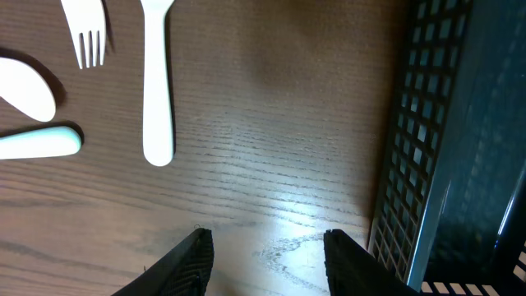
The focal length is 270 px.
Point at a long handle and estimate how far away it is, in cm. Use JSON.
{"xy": [158, 132], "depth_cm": 19.2}
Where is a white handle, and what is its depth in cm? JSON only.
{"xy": [52, 142], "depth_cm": 19.6}
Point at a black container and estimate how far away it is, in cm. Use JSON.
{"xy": [448, 238], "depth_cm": 21.1}
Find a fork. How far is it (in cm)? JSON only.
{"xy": [90, 19], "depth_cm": 17.1}
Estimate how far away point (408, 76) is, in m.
0.15
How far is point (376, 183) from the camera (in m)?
0.20
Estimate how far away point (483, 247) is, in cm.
21.1
